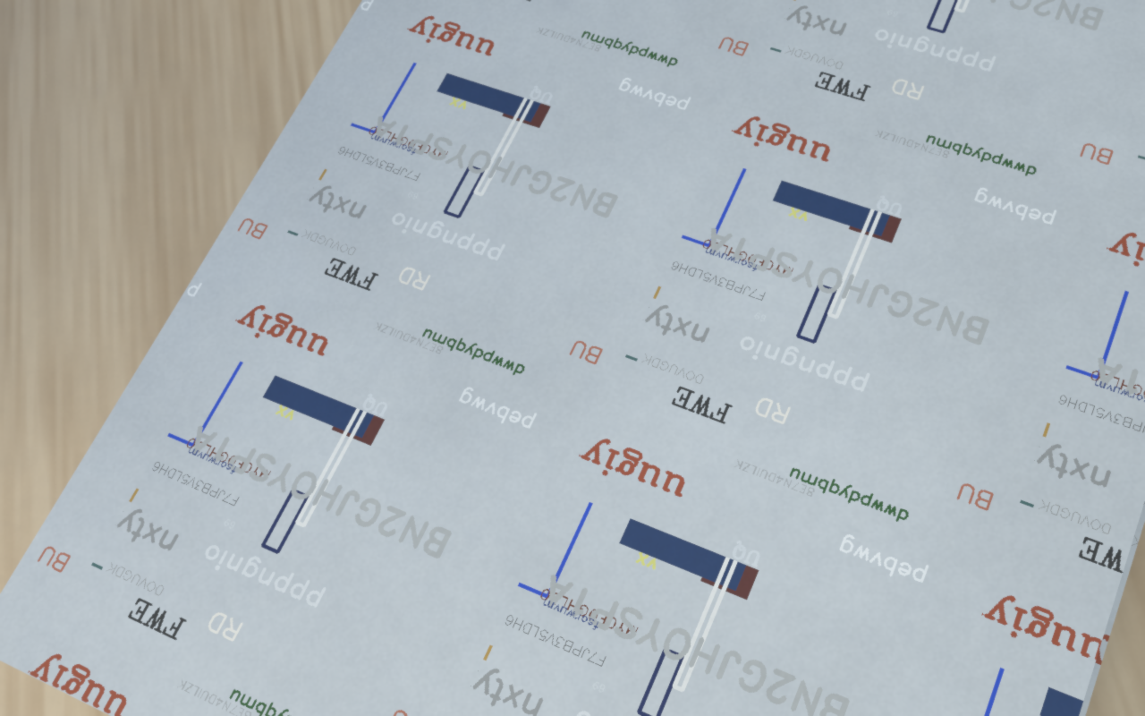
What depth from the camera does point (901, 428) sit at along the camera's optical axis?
0.709 feet

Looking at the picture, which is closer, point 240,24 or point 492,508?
point 492,508

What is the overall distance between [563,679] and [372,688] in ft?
0.098

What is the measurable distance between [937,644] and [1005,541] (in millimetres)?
20

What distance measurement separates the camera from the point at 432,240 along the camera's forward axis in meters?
0.240

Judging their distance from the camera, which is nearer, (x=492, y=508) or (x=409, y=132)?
(x=492, y=508)

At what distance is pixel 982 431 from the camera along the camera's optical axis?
8.44 inches

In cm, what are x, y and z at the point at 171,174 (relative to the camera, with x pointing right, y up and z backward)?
(-8.6, 3.9, -28.8)

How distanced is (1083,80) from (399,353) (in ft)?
0.428

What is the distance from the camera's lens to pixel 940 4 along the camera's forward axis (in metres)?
0.249

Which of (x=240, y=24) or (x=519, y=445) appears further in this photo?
(x=240, y=24)

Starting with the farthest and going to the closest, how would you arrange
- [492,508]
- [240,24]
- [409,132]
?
1. [240,24]
2. [409,132]
3. [492,508]

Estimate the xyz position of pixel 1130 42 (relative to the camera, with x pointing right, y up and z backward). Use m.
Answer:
(0.100, 0.057, -0.241)

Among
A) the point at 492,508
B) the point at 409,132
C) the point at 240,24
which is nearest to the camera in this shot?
the point at 492,508

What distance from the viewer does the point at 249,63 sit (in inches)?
11.73

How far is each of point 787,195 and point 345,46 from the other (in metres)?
0.091

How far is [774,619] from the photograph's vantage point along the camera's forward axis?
206 mm

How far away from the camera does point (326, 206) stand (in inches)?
9.66

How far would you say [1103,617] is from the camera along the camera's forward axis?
0.658 ft

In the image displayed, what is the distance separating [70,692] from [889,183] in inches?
6.32

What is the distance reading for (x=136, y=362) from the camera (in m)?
0.270

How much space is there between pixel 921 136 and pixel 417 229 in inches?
3.60

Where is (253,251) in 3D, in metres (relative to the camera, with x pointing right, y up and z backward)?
(-0.058, 0.019, -0.243)
